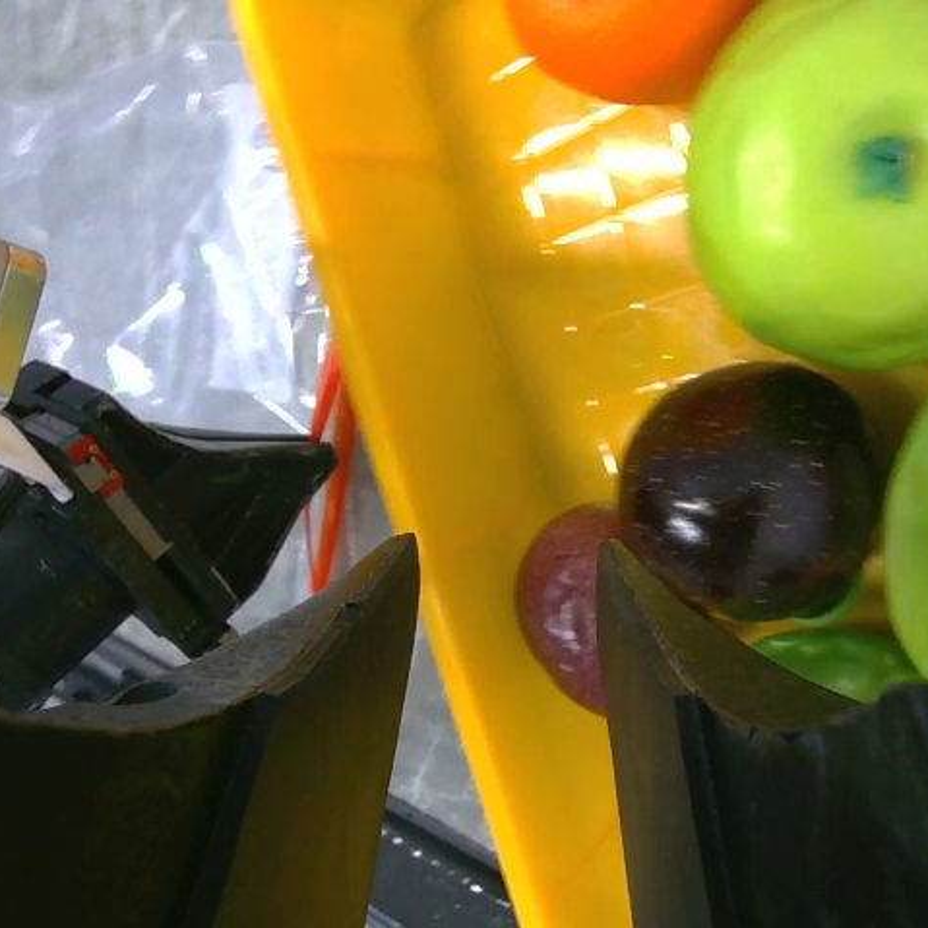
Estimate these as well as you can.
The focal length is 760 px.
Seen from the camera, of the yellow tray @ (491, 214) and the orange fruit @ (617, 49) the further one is the yellow tray.
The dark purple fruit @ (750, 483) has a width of 6.2 cm.
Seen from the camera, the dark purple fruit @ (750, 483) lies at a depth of 17.1 cm.
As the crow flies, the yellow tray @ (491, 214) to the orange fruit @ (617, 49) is 9.3 cm.
